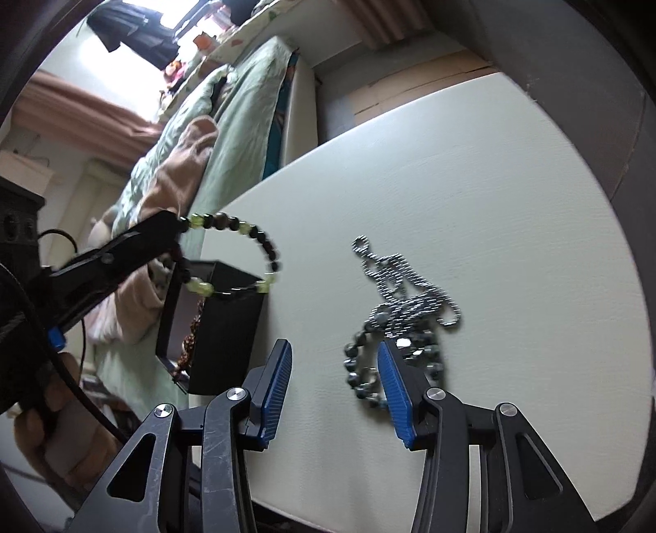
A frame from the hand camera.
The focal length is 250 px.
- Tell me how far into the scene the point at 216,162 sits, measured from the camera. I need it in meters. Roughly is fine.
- 0.46 meters
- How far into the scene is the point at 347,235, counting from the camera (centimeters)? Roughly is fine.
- 19 centimeters
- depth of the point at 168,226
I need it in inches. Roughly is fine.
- 4 inches
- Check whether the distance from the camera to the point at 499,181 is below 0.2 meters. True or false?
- true
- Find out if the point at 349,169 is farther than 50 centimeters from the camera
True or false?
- false
